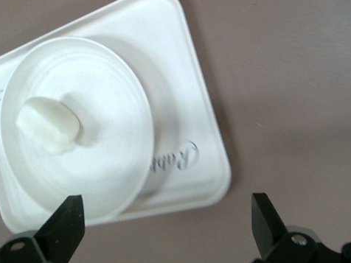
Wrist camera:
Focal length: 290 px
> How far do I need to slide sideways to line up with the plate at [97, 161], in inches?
From here, 3.4 inches to the left.
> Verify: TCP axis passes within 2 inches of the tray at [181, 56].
no
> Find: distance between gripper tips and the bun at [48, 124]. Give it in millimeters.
Around 177 millimeters to the bun at [48, 124].
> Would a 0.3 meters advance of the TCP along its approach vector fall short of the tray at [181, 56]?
no
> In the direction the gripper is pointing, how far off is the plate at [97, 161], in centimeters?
15.0 centimeters more.
